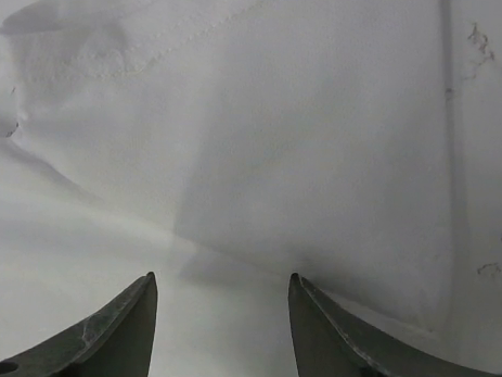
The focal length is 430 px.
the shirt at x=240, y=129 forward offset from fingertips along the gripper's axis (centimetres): 5.0
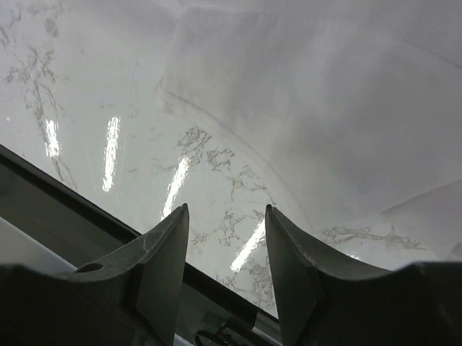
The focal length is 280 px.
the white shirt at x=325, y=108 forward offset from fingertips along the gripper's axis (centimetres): 5.9
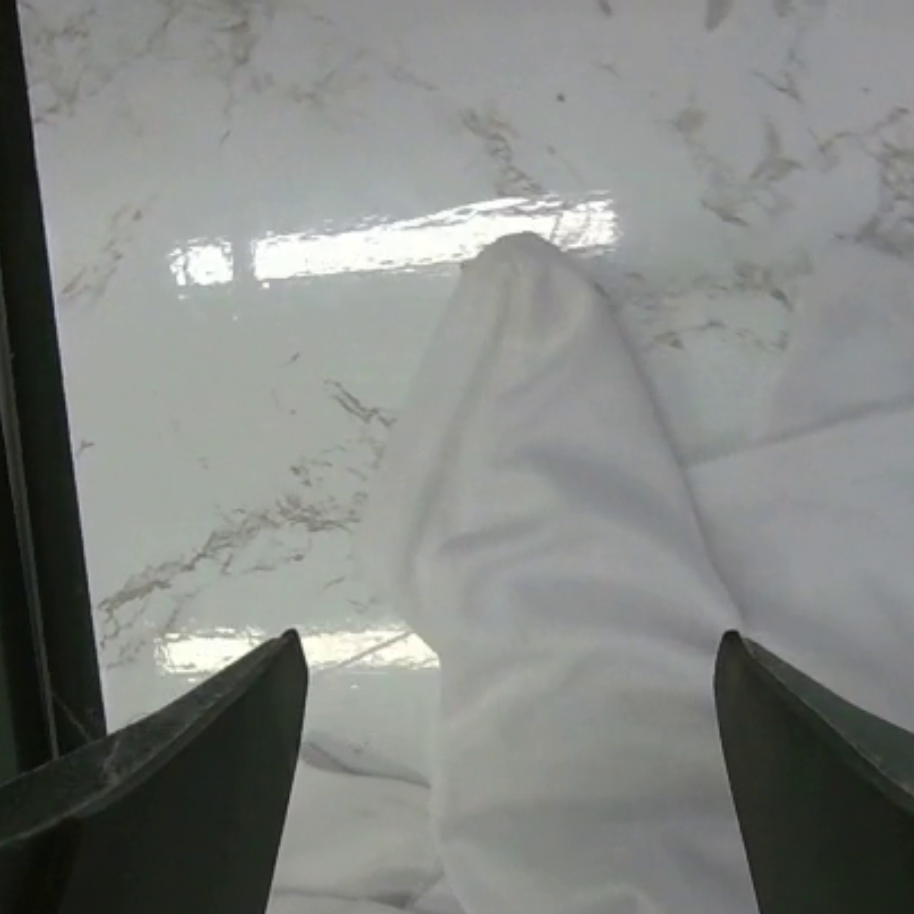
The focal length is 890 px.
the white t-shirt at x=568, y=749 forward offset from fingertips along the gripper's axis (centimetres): 5.4
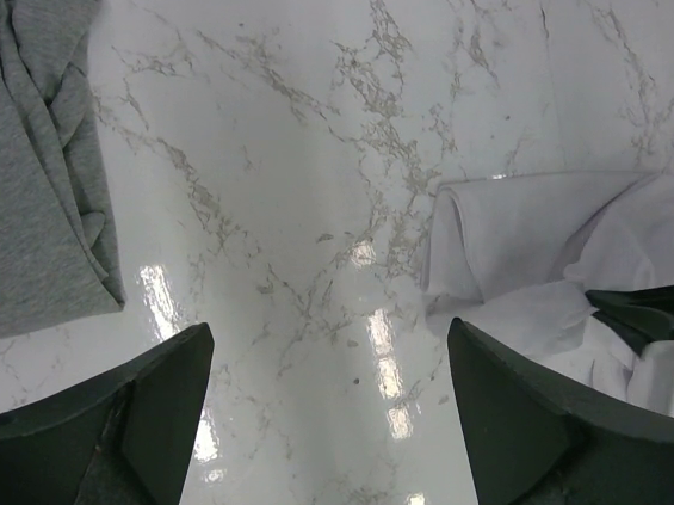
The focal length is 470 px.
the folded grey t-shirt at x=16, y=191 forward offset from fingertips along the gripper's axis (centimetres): 13.8
